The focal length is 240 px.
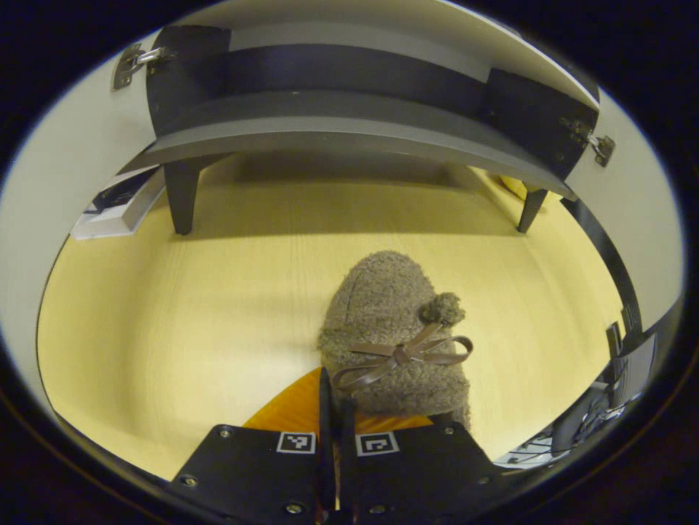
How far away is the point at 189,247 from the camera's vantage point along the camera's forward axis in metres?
0.171

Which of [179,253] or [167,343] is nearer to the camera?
[167,343]

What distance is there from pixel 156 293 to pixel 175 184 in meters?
0.099

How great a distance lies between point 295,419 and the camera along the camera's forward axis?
7.2 centimetres

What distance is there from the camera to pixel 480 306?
184 millimetres

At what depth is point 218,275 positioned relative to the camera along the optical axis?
160mm

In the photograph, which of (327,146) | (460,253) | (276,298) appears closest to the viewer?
(327,146)

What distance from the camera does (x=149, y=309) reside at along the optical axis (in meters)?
0.128

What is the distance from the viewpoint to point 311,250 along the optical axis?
0.191 m

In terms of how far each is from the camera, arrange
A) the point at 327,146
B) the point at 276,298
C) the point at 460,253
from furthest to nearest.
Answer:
the point at 460,253, the point at 276,298, the point at 327,146

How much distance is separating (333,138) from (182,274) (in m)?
0.161

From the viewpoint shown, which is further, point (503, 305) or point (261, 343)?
point (503, 305)

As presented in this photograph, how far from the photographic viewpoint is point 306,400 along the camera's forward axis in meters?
0.087

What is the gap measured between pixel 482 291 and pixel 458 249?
5.5 cm

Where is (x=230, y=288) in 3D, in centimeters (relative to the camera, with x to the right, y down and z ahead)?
(-8.9, 2.2, 15.6)

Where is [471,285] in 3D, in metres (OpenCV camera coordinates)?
(0.116, 0.024, 0.197)

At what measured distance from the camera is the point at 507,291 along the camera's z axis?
0.200m

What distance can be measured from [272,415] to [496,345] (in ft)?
0.601

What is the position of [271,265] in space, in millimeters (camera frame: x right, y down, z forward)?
(-61, 2, 176)

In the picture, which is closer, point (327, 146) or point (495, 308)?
point (327, 146)

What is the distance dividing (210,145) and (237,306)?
4.80 inches

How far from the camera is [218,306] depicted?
0.145 metres

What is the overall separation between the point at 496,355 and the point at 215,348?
220 mm
